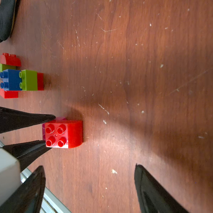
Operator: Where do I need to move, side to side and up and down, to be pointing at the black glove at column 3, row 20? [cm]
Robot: left 20.5 and up 12.7
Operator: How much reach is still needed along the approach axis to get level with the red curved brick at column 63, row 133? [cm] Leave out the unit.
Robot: 6.0
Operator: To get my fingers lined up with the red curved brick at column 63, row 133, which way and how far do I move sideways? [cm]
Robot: left 3.6
